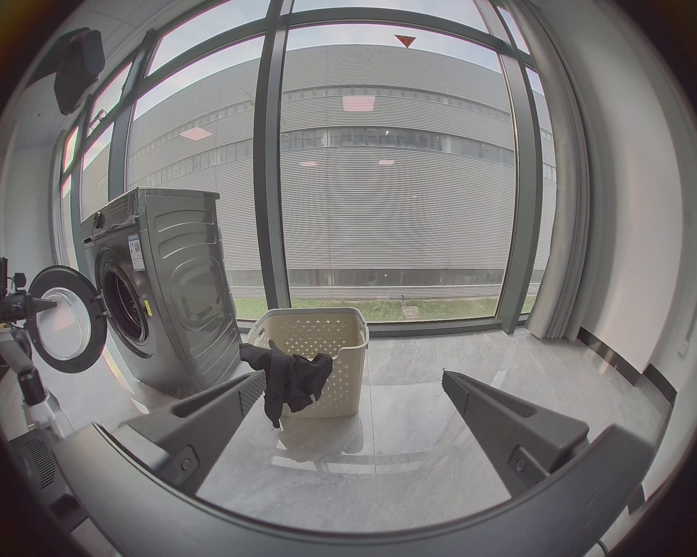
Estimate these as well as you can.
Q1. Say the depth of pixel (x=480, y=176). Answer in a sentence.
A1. Looking through the camera, pixel (x=480, y=176) is about 87.5 cm away.

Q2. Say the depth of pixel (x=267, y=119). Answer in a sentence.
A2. Looking through the camera, pixel (x=267, y=119) is about 69.1 cm away.

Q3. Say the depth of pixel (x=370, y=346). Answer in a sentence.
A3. Looking through the camera, pixel (x=370, y=346) is about 103.1 cm away.

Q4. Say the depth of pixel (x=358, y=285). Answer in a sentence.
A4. Looking through the camera, pixel (x=358, y=285) is about 110.2 cm away.

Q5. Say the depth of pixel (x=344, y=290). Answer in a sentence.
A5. Looking through the camera, pixel (x=344, y=290) is about 111.1 cm away.

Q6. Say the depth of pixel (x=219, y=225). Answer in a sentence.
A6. Looking through the camera, pixel (x=219, y=225) is about 98.1 cm away.

